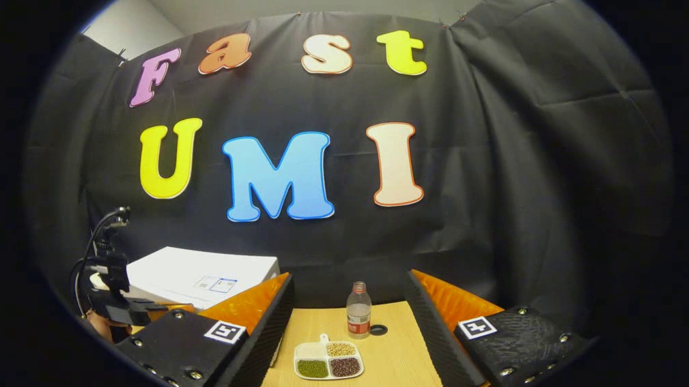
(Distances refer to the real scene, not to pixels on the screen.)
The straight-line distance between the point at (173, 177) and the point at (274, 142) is 0.384 m.
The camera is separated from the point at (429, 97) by 0.678 m.
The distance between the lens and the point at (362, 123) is 0.664 m.
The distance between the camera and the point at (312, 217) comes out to 0.659 m.
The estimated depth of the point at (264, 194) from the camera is 0.641 m.
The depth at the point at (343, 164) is 0.662 m.
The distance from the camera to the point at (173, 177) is 0.562 m.
